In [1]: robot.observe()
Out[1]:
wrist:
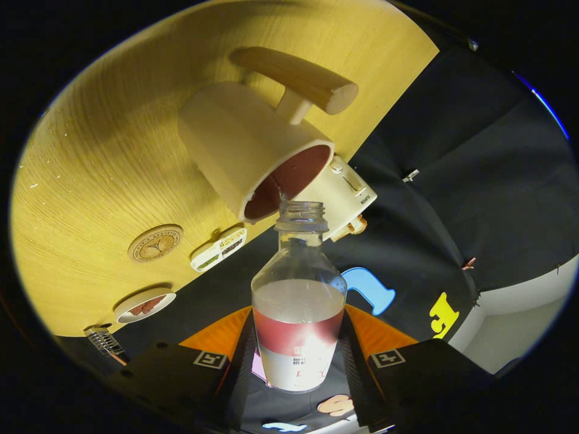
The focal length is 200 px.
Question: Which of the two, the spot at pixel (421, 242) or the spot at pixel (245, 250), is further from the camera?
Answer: spot at pixel (421, 242)

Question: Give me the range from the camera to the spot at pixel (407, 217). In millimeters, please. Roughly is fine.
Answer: 951

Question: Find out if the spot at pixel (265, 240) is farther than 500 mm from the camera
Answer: yep

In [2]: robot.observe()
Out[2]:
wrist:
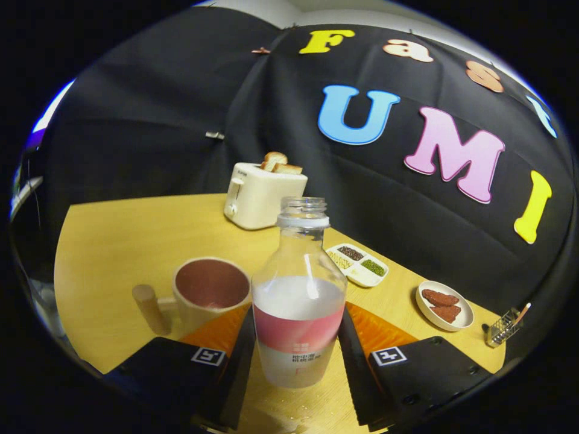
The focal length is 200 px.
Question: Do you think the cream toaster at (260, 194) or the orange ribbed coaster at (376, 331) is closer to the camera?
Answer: orange ribbed coaster

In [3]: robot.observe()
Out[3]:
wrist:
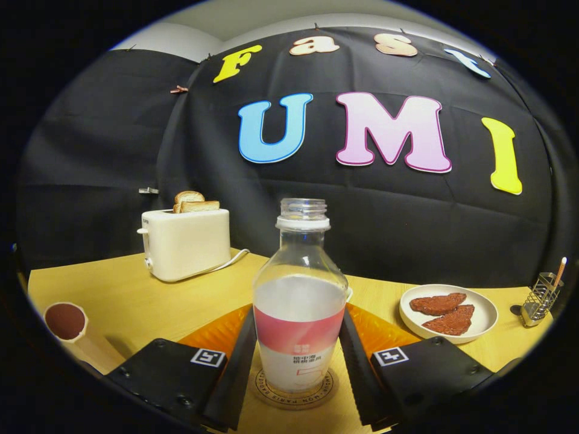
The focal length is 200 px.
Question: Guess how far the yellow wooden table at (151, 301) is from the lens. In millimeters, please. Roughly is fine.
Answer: 282

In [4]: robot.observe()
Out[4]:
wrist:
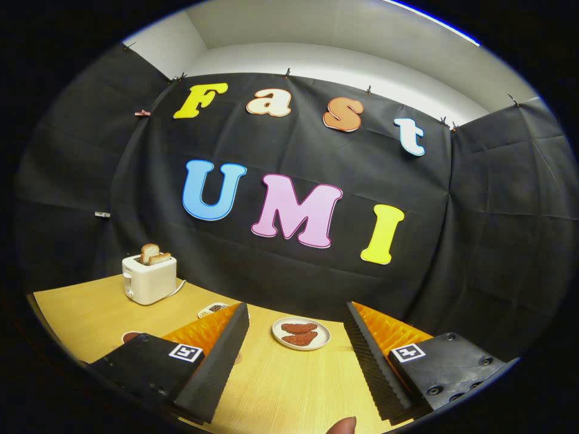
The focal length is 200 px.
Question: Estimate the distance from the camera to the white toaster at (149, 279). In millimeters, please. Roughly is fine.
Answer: 501

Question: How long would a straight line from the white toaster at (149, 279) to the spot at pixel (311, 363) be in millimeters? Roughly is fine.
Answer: 570

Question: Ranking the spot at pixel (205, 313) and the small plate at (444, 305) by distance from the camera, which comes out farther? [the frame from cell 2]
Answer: small plate at (444, 305)

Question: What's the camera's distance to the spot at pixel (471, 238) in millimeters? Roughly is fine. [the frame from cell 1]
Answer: 803

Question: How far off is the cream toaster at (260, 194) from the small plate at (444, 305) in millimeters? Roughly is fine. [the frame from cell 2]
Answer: 533

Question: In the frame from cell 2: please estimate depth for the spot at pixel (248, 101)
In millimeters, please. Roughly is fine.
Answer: 955

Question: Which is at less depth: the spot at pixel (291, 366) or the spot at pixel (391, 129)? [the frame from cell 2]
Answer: spot at pixel (291, 366)

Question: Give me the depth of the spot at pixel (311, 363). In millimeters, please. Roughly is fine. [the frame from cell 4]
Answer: 372

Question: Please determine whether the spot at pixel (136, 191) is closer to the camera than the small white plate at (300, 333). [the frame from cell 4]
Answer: nope

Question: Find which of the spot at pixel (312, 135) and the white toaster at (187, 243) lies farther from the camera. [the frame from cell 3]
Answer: spot at pixel (312, 135)

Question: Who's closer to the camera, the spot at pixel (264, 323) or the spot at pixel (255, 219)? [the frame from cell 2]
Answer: spot at pixel (264, 323)

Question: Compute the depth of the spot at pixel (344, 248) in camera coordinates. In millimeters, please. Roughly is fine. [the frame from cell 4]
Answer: 798

